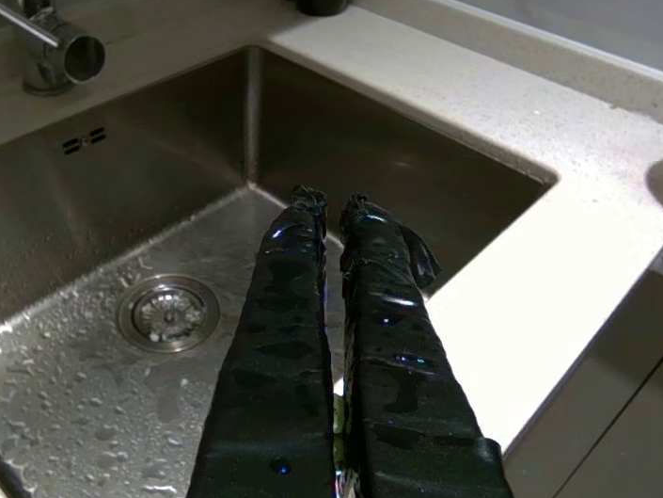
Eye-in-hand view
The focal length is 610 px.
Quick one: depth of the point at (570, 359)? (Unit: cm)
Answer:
41 cm
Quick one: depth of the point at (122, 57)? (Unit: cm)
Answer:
67 cm
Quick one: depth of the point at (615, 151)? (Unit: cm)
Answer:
61 cm
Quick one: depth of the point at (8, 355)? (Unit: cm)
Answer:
60 cm
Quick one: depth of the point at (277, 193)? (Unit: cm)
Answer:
84 cm
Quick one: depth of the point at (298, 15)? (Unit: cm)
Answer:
78 cm
